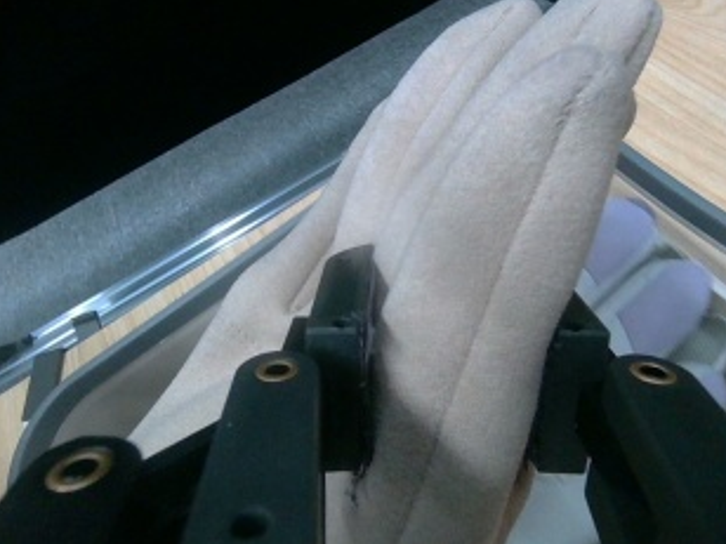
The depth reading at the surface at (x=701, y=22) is 0.317 m.
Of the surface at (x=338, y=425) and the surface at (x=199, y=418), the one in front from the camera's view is the surface at (x=338, y=425).
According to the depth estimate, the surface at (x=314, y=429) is 0.061 m from the camera.
